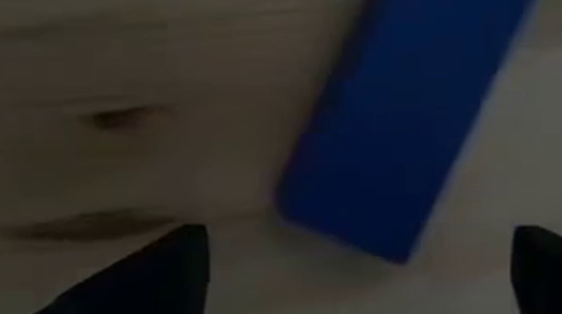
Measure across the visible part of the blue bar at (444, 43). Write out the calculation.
True size ≈ 2.6 cm
Edges: (364, 4), (498, 69)
Size in the image = √((498 - 364)² + (69 - 4)²) = 149 px
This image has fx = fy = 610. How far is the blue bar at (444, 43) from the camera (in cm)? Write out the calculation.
Depth = focal length × true size / size in the image = 610 × 2.6 / 149 = 10.6 cm
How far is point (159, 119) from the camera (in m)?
0.11
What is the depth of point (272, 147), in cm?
11.2
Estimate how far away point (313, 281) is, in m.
0.12
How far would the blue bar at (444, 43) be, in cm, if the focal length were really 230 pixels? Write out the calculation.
Depth = focal length × true size / size in the image = 230 × 2.6 / 149 = 4.0 cm
